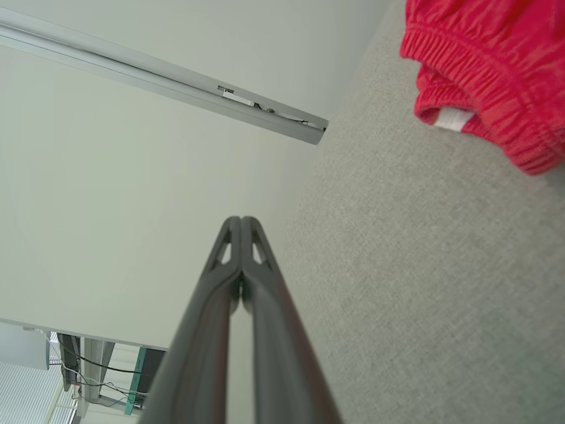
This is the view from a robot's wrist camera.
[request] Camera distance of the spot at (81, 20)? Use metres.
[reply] ~0.478 m
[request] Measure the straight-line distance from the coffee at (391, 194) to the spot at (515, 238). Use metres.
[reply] no coffee in view
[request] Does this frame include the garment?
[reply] yes
